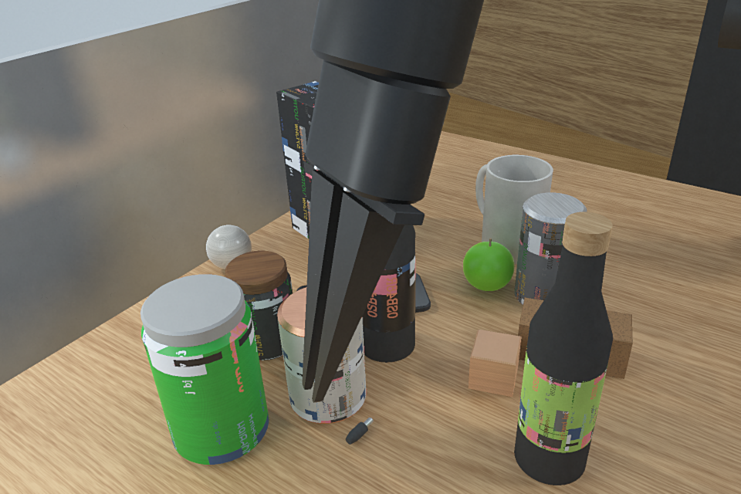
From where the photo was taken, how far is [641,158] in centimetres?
301.4

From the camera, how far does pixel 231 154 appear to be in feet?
3.702

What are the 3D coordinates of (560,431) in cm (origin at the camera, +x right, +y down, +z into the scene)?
(14.6, 14.1, 48.5)

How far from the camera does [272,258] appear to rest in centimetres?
64.0

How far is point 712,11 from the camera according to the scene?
4.829 ft

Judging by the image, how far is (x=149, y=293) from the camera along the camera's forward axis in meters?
1.066

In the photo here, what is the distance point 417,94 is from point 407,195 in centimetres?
4.5

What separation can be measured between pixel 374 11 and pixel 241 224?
0.979 m

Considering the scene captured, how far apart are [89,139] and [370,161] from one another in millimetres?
750

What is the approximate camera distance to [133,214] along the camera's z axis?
0.994 m

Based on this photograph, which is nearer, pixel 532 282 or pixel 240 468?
pixel 240 468

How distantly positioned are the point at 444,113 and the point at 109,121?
767 mm

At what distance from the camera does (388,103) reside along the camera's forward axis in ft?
0.868

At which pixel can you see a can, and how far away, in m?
(542, 242), 0.663 m

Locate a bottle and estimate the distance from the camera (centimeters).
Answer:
[566, 359], 44.8 centimeters

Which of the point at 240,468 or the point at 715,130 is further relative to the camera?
the point at 715,130

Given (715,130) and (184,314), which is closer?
(184,314)

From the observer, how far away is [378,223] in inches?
11.44

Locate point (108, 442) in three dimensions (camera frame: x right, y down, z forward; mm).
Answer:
(-238, 178, 574)
